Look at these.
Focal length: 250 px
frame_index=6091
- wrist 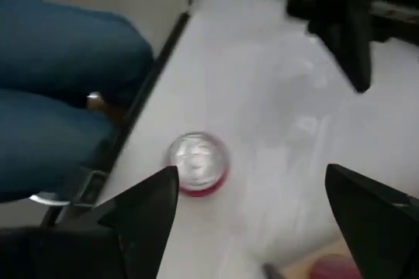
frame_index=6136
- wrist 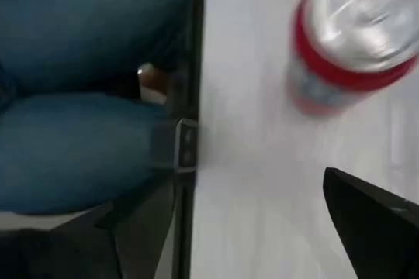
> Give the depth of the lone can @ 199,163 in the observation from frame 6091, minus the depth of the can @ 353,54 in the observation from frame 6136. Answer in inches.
5.0 inches.
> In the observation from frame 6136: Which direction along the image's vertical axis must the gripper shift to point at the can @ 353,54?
Up.
